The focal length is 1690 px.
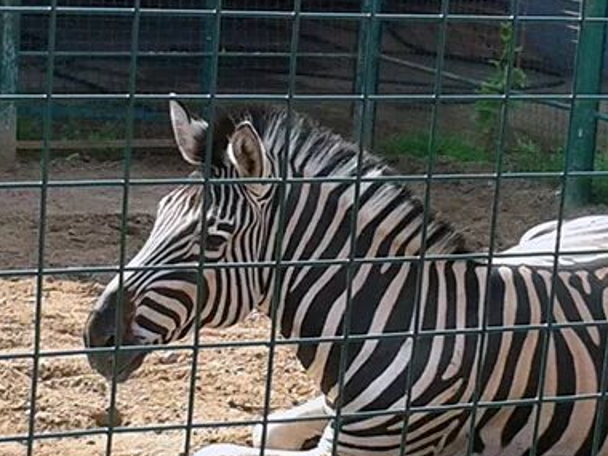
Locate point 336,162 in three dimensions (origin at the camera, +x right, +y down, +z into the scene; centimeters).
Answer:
(10, -20, 521)

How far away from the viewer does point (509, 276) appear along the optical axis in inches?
217

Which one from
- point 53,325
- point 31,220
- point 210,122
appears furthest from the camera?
point 31,220

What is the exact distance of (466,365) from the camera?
5.29 metres

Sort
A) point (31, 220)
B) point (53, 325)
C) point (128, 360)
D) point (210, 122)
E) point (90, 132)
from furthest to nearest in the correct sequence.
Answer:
1. point (90, 132)
2. point (31, 220)
3. point (53, 325)
4. point (128, 360)
5. point (210, 122)

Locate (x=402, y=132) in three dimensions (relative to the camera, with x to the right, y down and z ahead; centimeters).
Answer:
(62, -60, 1057)

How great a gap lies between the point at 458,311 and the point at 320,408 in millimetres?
549

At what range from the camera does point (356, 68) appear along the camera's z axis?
1062 cm

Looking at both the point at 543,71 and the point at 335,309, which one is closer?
the point at 335,309

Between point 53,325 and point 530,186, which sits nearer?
point 53,325

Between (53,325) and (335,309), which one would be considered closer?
(335,309)

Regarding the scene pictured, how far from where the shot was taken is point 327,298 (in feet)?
17.4

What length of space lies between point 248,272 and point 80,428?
0.81 metres

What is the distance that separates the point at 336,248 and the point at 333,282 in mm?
124

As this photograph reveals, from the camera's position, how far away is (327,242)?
535 centimetres

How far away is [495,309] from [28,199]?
163 inches

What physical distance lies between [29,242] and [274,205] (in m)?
2.99

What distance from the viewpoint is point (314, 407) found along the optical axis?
5490mm

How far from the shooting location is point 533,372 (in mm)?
5397

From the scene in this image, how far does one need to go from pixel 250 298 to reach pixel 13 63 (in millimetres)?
4587

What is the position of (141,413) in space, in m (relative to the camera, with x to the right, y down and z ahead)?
(-0.56, 0.64, 5.87)

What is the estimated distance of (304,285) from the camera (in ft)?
17.5

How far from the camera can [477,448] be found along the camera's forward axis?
17.5 ft
